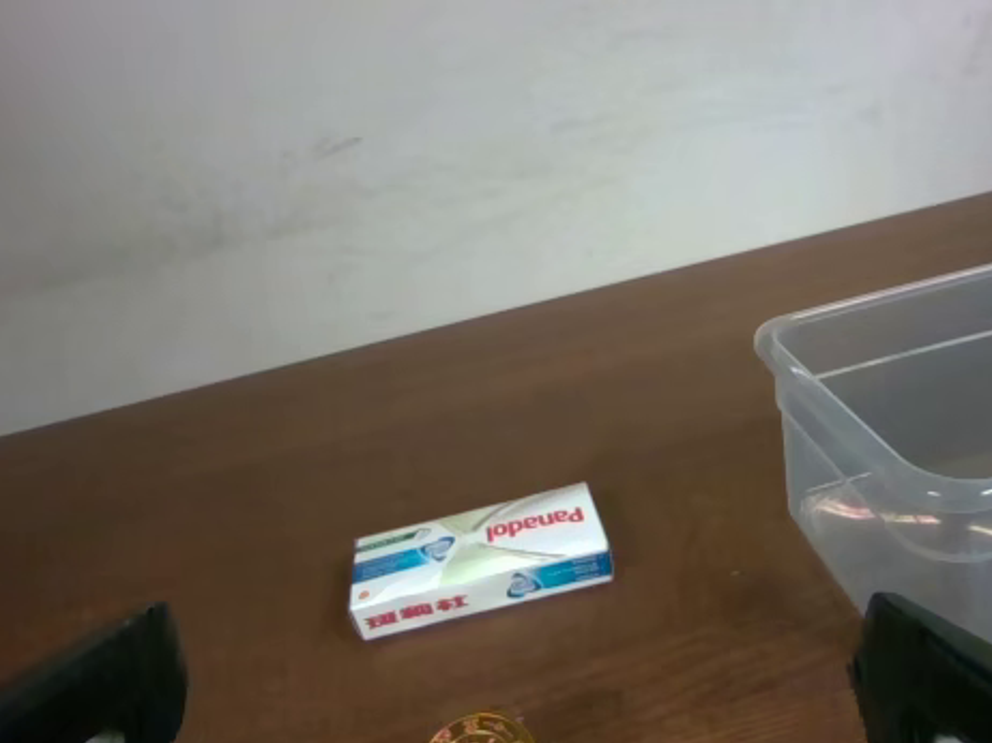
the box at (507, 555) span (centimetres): 12.2
